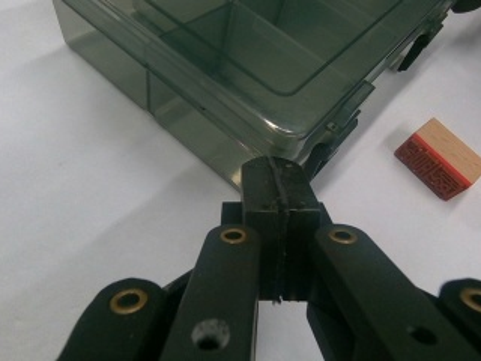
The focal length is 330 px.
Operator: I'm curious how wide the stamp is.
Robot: 3.4cm.
